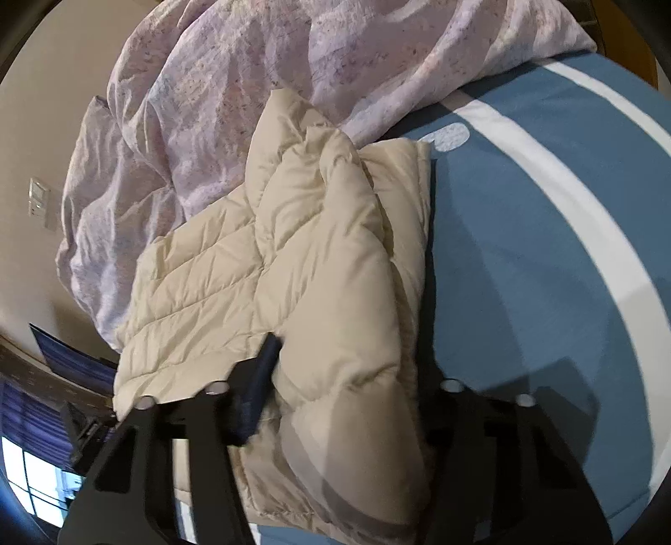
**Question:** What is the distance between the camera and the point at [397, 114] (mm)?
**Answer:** Roughly 185 millimetres.

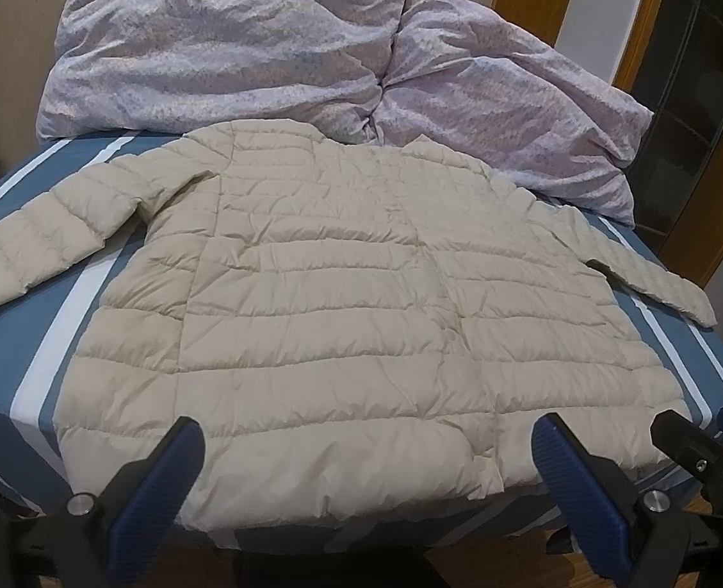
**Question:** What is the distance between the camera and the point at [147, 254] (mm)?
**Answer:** Roughly 288 millimetres.

